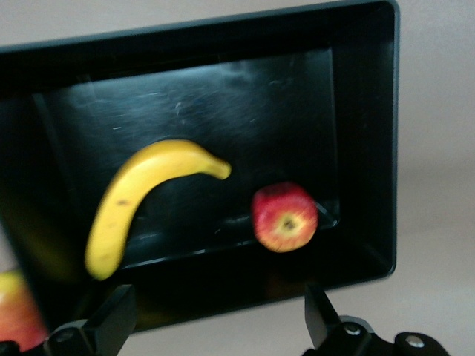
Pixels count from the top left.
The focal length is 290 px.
<question>How far does the apple located at column 284, row 209 sit from the banana located at column 167, row 159?
Options: 12 centimeters | 27 centimeters</question>
<answer>12 centimeters</answer>
<question>Any idea how wide the apple located at column 284, row 209 is?
Options: 28 centimeters | 7 centimeters | 3 centimeters | 14 centimeters</question>
<answer>7 centimeters</answer>
